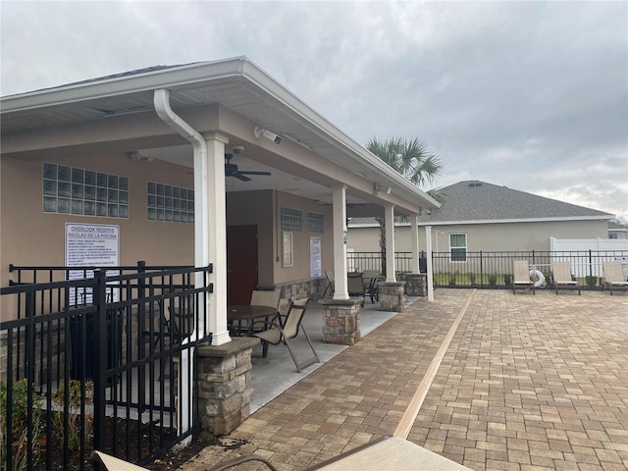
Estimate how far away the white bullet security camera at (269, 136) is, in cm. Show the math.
Edge pixels: (253, 131), (281, 139)
True size ~ 29.3 cm
Size in pixels = sqrt((281 - 253)**2 + (139 - 131)**2) = 29 px
Focal length ~ 410 px
Depth = focal length * true size / size in pixels = 410 * 29.3 / 29 = 414.2 cm
